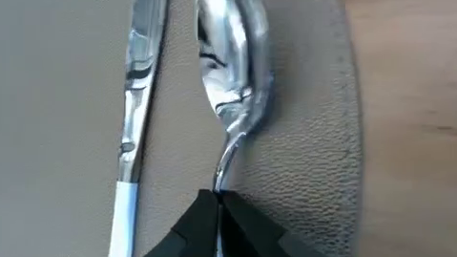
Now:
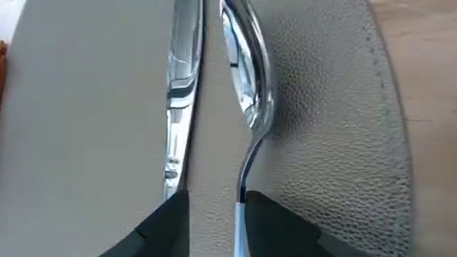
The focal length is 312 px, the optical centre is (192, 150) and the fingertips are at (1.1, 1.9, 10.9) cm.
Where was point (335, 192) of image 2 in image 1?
[294, 191]
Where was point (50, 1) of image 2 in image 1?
out of view
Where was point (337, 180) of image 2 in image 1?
[297, 179]
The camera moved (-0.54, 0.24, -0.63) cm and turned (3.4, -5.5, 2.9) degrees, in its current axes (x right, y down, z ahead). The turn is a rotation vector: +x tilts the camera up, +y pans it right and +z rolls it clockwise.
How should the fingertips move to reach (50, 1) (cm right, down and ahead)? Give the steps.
Match in image 1: out of view, so can't triangulate
Depth ≈ 25.4 cm
Right of the camera ≈ -11.7 cm
Down from the camera ≈ -12.2 cm
Offset = (right, down, depth) - fingertips = (-11.7, -12.2, 25.4) - (1.1, 1.9, 10.9) = (-12.8, -14.1, 14.5) cm
Would the fingertips close on that exact spot? no
